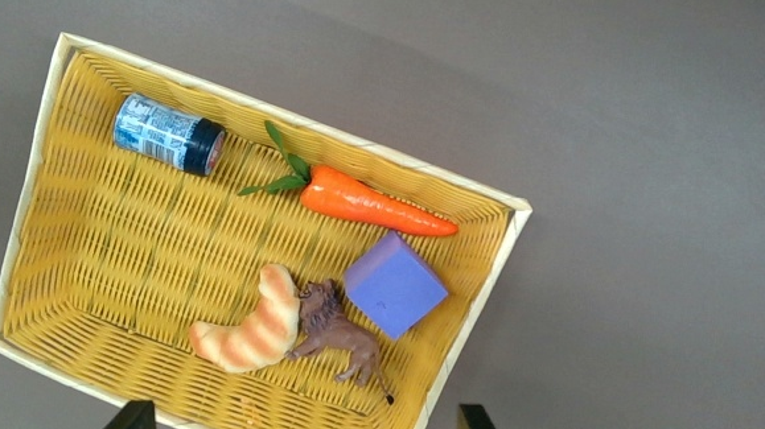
The side offset from the fingertips to the croissant works out to 7 cm to the left.
Expressed in the hand's own frame, the displacement to the yellow basket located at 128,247 is 19 cm to the left, 1 cm up and 32 cm forward.
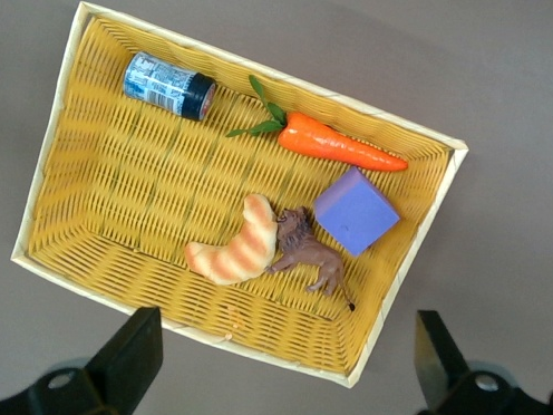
The side offset from the fingertips to the yellow basket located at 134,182 works out to 20 cm to the left.
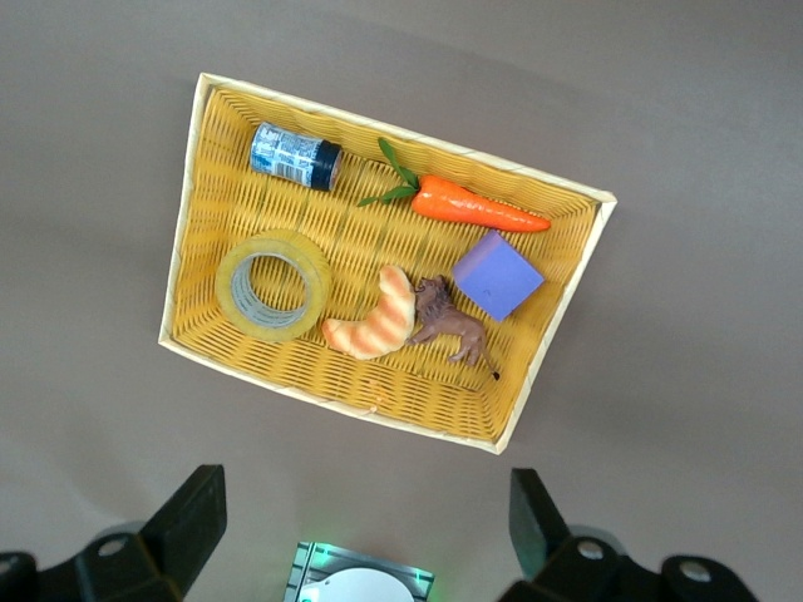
The side offset from the fingertips to the tape located at 266,322 works out to 13 cm to the left.
